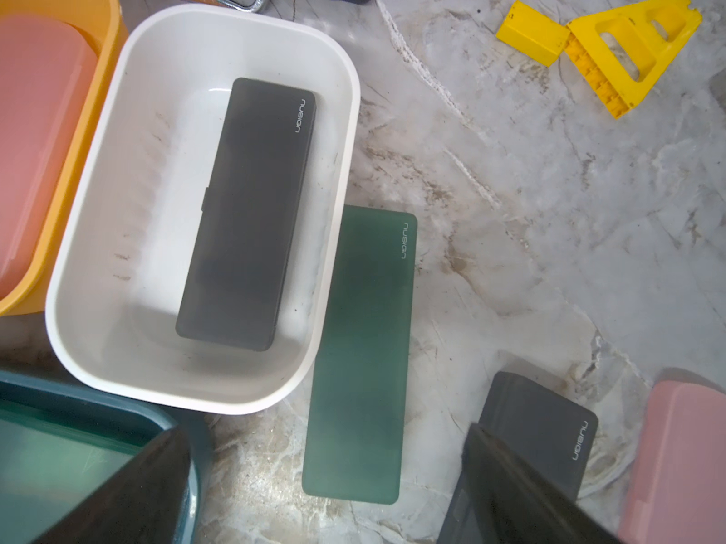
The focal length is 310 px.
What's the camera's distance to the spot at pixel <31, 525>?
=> Roughly 17.3 centimeters.
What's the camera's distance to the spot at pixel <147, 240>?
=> Roughly 22.7 centimeters.
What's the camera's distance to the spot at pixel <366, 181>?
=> Roughly 27.2 centimeters.
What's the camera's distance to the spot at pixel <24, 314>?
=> Roughly 20.9 centimeters.
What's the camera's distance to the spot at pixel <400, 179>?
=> Roughly 27.7 centimeters.
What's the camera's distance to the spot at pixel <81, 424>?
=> Roughly 19.4 centimeters.
